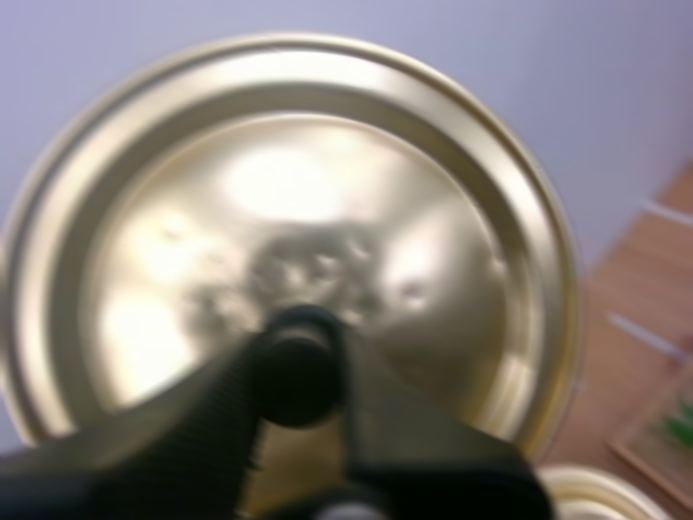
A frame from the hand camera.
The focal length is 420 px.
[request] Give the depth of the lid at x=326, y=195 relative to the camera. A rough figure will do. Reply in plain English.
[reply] Depth: 15 cm.
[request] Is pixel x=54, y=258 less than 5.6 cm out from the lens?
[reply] nope
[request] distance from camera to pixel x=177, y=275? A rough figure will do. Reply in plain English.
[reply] The depth is 15 cm.
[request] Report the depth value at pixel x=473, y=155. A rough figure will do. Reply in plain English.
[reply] Roughly 15 cm.
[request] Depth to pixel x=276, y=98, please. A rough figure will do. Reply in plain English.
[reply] Around 14 cm.
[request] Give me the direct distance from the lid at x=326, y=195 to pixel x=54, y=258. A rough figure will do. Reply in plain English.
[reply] approx 9 cm
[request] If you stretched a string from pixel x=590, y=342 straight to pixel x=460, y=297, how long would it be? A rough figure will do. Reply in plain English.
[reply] approx 44 cm
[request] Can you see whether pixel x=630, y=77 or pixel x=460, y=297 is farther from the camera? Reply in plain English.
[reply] Pixel x=630, y=77 is more distant.
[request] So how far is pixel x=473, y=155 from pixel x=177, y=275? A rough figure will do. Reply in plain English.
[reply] The distance is about 11 cm.
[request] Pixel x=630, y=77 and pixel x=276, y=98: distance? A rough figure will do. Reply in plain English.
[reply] Approximately 42 cm.
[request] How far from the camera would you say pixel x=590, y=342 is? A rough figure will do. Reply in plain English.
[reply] Around 51 cm.
